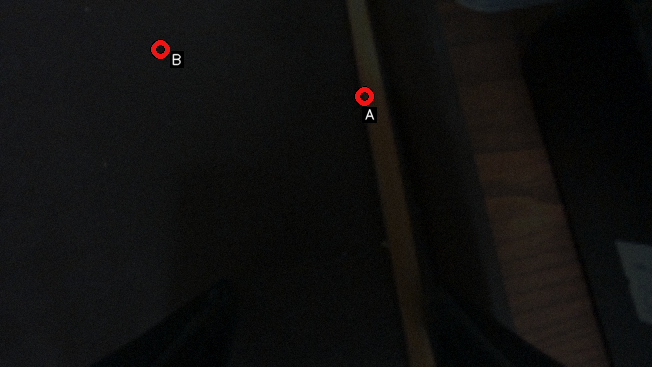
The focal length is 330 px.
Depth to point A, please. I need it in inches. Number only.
4.1
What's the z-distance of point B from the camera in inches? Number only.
4.0
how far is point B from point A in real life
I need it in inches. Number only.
2.6
